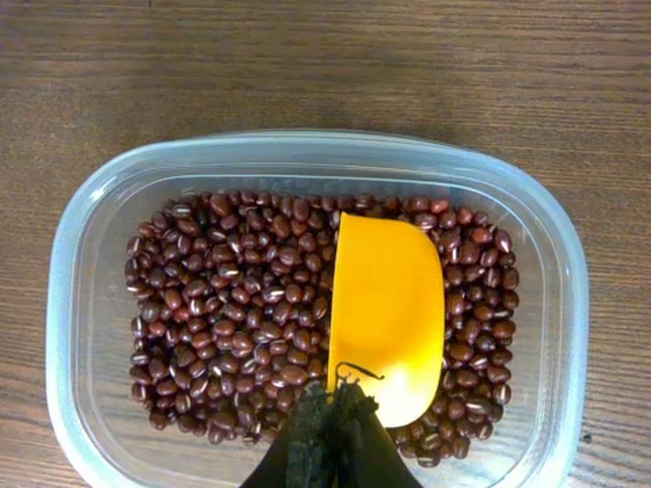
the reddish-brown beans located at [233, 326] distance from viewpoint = 0.16 m
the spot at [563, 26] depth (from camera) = 0.19 m
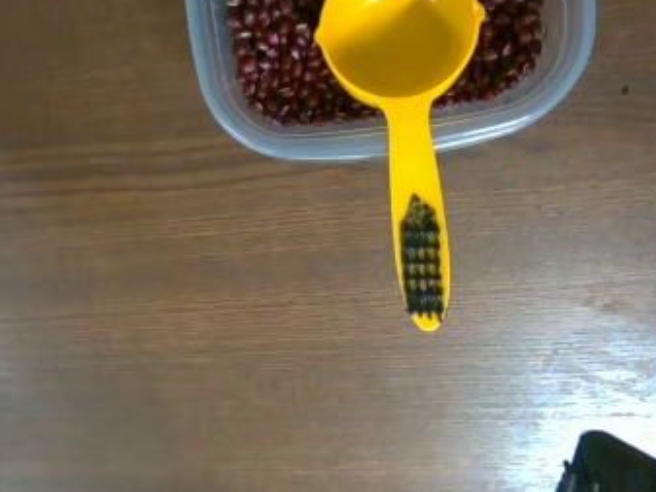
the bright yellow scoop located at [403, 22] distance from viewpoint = 0.27 m
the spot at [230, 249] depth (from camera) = 0.36 m
